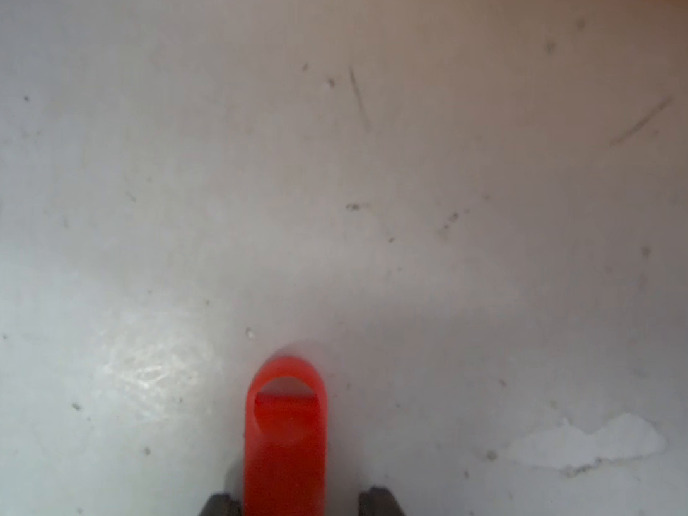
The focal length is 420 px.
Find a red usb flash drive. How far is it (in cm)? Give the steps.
Position in the image: (287, 398)
Edges: (242, 505), (323, 507)
Apparent span = sqrt((323 - 242)^2 + (507 - 505)^2) = 81 px
Real span ≈ 1.6 cm
Distance = focal length * real span / apparent span = 420 * 1.6 / 81 = 8.3 cm
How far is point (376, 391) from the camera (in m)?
0.09
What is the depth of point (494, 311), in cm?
8.9
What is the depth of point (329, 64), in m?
0.08
